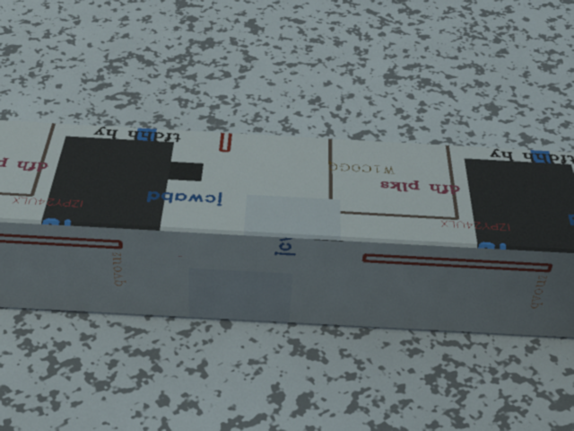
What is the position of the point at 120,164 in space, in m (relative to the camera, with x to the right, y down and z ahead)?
(-0.048, -0.015, 0.319)

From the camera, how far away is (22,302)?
0.320m

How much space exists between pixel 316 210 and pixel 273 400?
53 millimetres

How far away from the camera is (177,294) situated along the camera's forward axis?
317 millimetres

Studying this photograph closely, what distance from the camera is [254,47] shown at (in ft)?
1.419

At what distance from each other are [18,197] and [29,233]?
0.011 metres

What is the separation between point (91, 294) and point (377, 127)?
0.130 m

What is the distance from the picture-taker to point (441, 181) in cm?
32.1

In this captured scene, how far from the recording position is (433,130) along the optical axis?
1.305 feet

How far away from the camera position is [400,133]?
396 mm

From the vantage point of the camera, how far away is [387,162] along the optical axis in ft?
1.072

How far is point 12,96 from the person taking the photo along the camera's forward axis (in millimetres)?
400

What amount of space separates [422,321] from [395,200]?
36 millimetres

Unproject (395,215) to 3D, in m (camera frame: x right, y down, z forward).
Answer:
(0.030, 0.000, 0.309)

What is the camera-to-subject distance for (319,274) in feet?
1.016

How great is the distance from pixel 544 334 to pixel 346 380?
0.061m

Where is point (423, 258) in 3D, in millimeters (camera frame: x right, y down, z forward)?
(37, 12, 305)

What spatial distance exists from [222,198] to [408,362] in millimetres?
70
